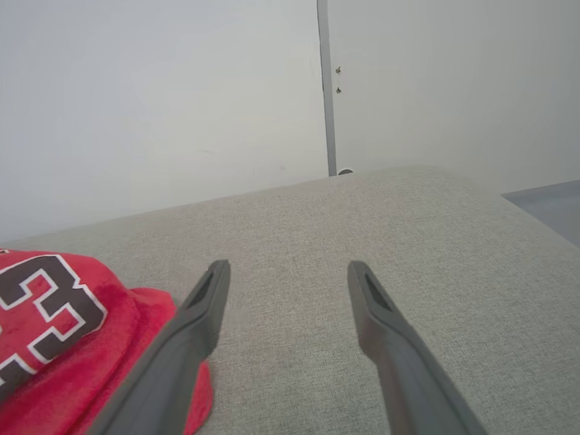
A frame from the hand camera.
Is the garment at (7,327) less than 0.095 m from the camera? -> No.
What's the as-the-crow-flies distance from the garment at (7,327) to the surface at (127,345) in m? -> Approx. 0.069 m.
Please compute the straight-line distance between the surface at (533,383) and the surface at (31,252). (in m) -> Approx. 0.332 m.
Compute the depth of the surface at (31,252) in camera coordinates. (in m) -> Approx. 0.196 m.
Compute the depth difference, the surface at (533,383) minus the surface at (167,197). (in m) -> Approx. -0.453 m.
